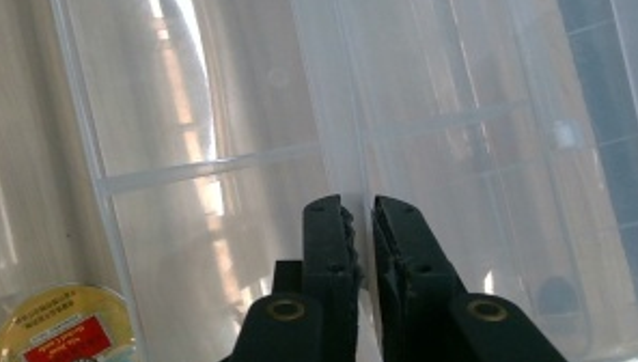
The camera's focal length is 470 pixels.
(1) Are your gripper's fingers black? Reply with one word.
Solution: Yes
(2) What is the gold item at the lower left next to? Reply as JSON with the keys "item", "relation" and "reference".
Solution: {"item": "gold item", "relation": "next to", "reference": "clear plastic compartment box"}
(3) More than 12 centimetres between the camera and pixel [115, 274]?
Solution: yes
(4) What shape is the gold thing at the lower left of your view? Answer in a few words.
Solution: Round, like a disc
